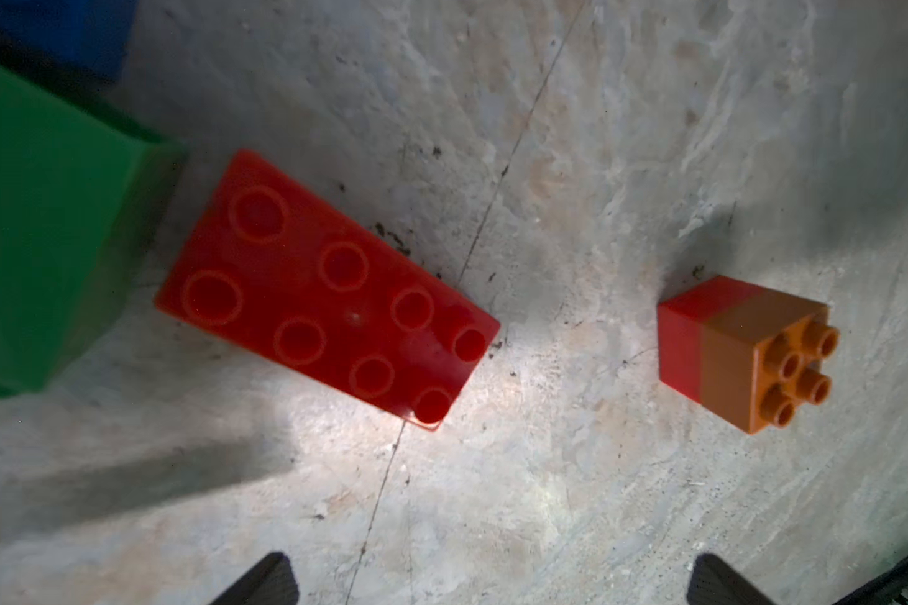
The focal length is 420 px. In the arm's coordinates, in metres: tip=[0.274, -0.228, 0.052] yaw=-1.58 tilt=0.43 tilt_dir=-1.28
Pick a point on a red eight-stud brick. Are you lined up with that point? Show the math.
Red eight-stud brick: at (323, 299)
Where the gripper would land: (436, 454)
Gap right in the picture ~ -0.028 m
Gap up in the picture ~ 0.056 m
Picture right, in the arm's axes = (cos(yaw), sin(yaw)) = (cos(-1.58), sin(-1.58)) = (-0.009, -1.000)
Picture up, in the arm's axes = (-sin(yaw), cos(yaw)) = (1.000, -0.009)
Move = gap right * picture right + gap up * picture up = -0.028 * (-0.009, -1.000) + 0.056 * (1.000, -0.009) = (0.056, 0.027) m
Goal = tip + move = (0.274, -0.228) + (0.056, 0.027) = (0.330, -0.201) m
Length of the move = sqrt(0.056**2 + 0.027**2) = 0.062 m
Lined up (within 0.02 m)? 0.062 >= 0.02, so no
